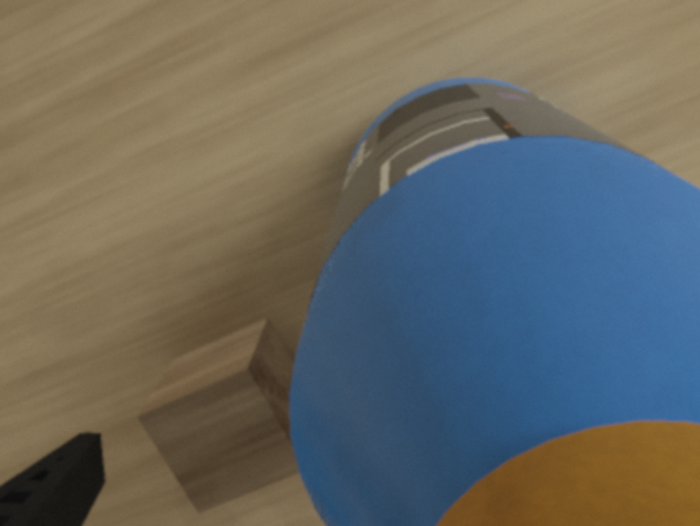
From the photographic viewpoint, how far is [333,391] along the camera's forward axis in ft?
0.208

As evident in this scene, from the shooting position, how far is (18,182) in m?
0.158

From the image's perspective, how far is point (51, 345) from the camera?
17.0cm

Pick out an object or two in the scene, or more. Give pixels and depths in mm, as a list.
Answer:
- bottle (552,332): 51 mm
- cube (225,417): 146 mm

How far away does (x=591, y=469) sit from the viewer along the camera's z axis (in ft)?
0.131

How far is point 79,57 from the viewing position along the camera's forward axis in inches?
5.88

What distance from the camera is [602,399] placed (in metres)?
0.047

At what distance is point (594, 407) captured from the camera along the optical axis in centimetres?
4.6
